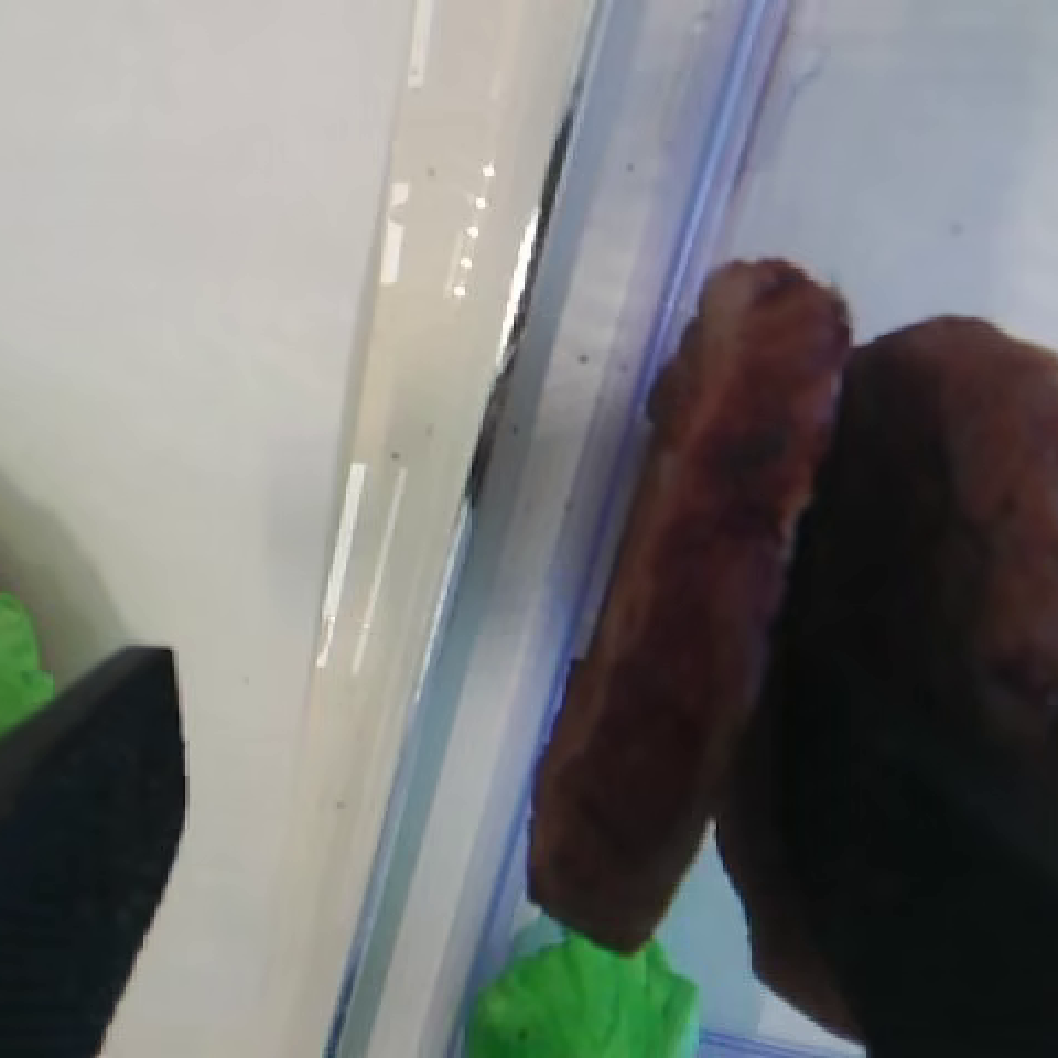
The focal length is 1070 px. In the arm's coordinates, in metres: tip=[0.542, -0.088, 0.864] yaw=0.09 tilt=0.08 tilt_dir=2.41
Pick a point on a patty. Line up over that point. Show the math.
Patty: at (662, 695)
Where the gripper would land: (502, 499)
Gap right in the image ≈ 0.018 m
Gap up in the image ≈ 0.011 m (as if seen from straight overhead; perspective puts the point's pixel below the landing spot)
Image right, in the arm's axes = (cos(yaw), sin(yaw)) = (cos(0.09), sin(0.09)) = (0.996, 0.090)
Image up, in the arm's axes = (-sin(yaw), cos(yaw)) = (-0.090, 0.996)
Move = gap right × image right + gap up × image up = 0.018 × (0.996, 0.090) + 0.011 × (-0.090, 0.996) = (0.017, 0.013) m
New position = tip + move = (0.542, -0.088) + (0.017, 0.013) = (0.559, -0.075) m
Length of the move = √(0.017² + 0.013²) = 0.021 m
Lined up to begin with (within 0.02 m)? 0.021 ≥ 0.02, so no
